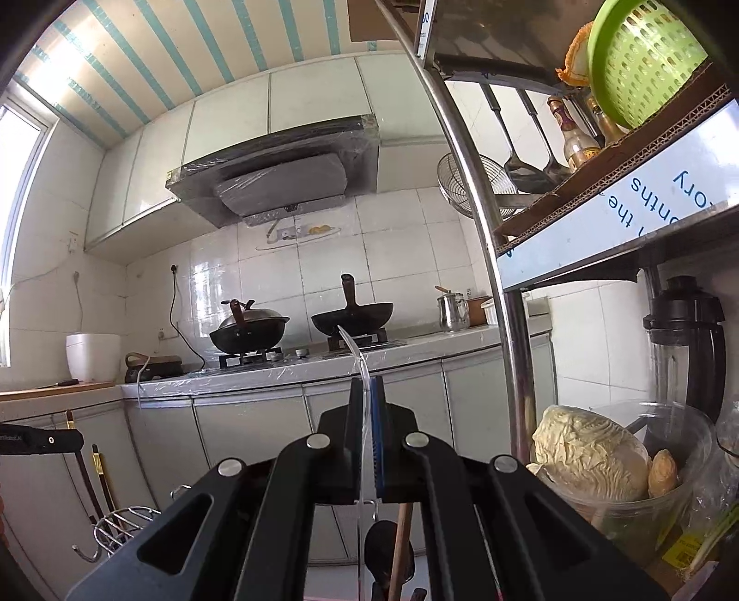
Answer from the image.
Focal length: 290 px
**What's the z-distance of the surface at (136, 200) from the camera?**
roughly 0.999 m

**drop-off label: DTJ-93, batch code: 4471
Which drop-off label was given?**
DTJ-93

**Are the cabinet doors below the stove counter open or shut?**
The cabinet doors below the counter are shut.

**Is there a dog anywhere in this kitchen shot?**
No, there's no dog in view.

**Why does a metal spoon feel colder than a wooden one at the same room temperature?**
Metal conducts heat away from your hand faster than wood does.

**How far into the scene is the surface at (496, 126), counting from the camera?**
roughly 0.774 m

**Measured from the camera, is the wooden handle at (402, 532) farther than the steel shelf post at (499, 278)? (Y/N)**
N

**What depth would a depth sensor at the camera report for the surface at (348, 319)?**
roughly 0.974 m

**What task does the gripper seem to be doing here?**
It seems to be holding or moving a thin clear item in a kitchen, though the exact task isn't clear.

